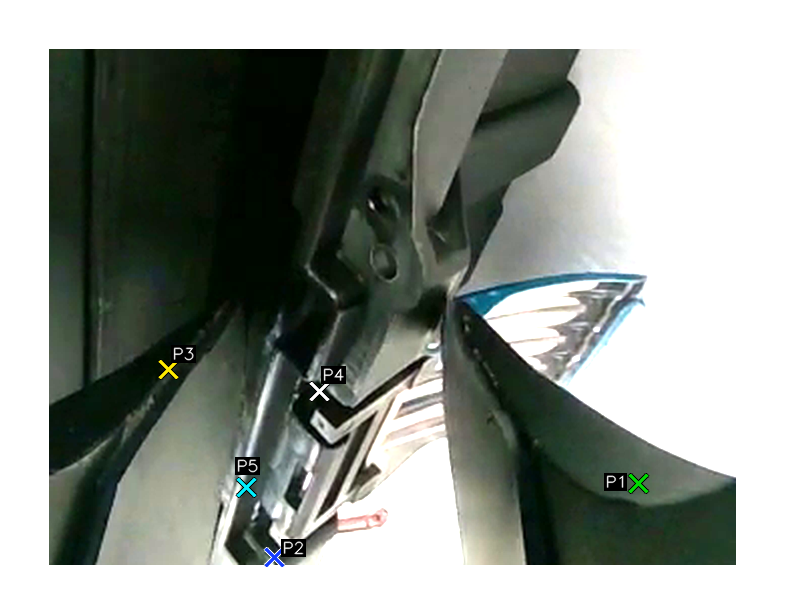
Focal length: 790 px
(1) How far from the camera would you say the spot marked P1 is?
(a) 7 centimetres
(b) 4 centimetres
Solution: (b)
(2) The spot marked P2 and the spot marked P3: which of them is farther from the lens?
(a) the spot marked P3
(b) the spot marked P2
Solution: (b)
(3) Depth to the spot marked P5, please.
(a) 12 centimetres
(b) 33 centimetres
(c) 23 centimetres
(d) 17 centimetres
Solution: (d)
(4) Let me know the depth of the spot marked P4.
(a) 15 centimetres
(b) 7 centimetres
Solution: (a)
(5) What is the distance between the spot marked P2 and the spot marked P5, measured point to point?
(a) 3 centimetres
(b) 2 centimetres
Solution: (b)
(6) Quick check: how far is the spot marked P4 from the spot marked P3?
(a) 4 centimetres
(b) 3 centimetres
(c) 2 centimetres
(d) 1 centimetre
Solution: (a)
